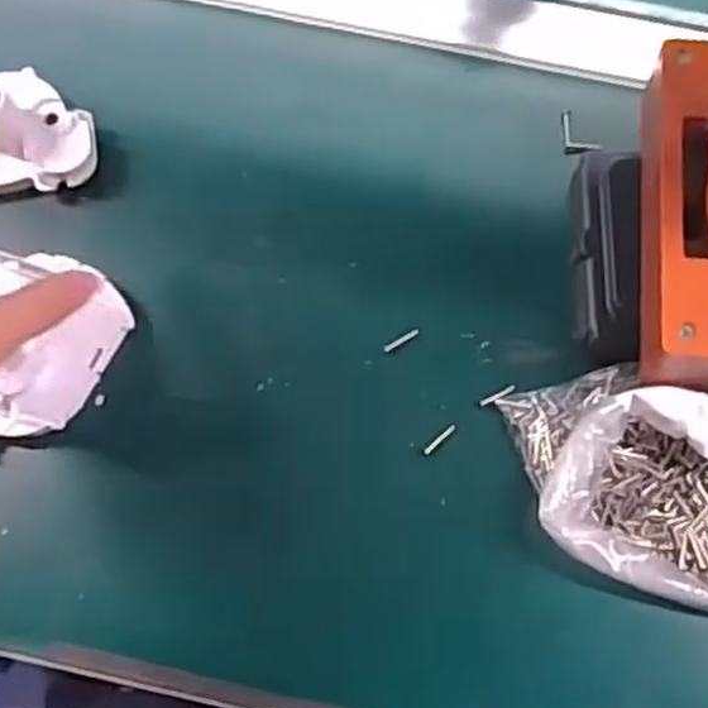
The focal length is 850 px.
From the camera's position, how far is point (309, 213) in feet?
1.464

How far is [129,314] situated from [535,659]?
0.251 meters

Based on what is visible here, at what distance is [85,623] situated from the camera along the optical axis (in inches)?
15.76

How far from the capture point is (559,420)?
0.383 meters

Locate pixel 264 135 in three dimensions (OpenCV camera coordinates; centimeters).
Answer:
(-4.3, -11.3, 46.1)

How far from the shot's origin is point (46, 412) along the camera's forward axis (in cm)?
41.4

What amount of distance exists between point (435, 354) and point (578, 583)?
0.419ft

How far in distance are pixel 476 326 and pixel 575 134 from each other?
4.69 inches

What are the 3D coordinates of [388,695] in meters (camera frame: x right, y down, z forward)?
(0.017, 0.154, 0.372)

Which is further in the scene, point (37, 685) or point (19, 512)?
point (37, 685)

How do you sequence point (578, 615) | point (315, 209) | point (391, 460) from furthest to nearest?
point (315, 209)
point (391, 460)
point (578, 615)

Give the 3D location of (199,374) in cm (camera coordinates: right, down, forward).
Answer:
(-7.2, 1.1, 42.4)

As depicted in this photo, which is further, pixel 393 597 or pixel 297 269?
pixel 297 269

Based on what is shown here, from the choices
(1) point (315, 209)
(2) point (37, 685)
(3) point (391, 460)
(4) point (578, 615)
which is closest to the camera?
(4) point (578, 615)

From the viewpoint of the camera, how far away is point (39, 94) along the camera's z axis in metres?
0.467

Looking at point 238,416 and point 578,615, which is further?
point 238,416

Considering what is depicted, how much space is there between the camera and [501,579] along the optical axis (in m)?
0.378

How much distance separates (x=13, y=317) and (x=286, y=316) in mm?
128

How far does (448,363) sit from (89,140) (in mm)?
214

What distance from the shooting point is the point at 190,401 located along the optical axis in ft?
1.381

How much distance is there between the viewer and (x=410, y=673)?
0.374m

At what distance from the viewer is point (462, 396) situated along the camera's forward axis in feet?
1.323

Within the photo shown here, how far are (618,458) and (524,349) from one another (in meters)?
0.070
